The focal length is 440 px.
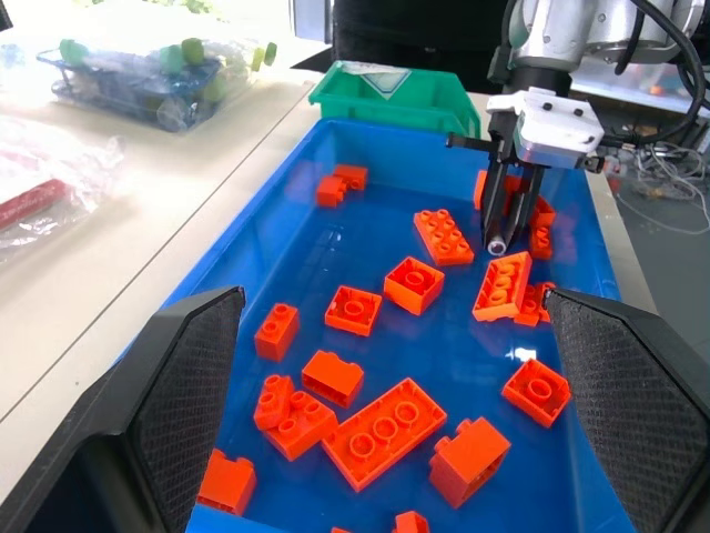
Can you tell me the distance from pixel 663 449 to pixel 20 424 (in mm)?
292

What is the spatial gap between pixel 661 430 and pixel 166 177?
460 mm

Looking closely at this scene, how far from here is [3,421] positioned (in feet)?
0.776

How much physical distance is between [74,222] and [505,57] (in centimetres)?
37.5

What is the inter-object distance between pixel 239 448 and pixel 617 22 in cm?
33.4

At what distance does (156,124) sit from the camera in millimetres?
516

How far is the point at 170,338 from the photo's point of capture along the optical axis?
6.9 centimetres

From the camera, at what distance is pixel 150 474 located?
60 millimetres

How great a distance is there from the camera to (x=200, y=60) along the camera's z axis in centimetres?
50.9

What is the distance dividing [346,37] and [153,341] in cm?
84.2

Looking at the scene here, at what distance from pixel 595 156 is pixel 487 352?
0.143 metres

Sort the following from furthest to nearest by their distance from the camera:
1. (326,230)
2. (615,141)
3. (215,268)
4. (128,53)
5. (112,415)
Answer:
(128,53), (326,230), (615,141), (215,268), (112,415)

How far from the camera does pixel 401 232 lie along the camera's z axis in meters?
0.364

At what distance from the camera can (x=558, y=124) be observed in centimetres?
26.2

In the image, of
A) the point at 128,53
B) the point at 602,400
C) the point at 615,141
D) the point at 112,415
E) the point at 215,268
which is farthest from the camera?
the point at 128,53

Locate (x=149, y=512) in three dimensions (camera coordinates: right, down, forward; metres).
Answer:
(-0.029, 0.034, 0.061)

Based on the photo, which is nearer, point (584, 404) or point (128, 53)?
point (584, 404)

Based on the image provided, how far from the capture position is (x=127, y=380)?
62 mm

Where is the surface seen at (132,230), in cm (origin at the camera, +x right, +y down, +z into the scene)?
(-19.2, -3.4, 37.4)

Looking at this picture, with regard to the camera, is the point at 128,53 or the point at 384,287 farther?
the point at 128,53

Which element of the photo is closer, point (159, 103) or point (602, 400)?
point (602, 400)

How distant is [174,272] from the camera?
334 mm

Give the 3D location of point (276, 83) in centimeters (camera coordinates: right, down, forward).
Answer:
(-12.0, -28.5, 66.6)
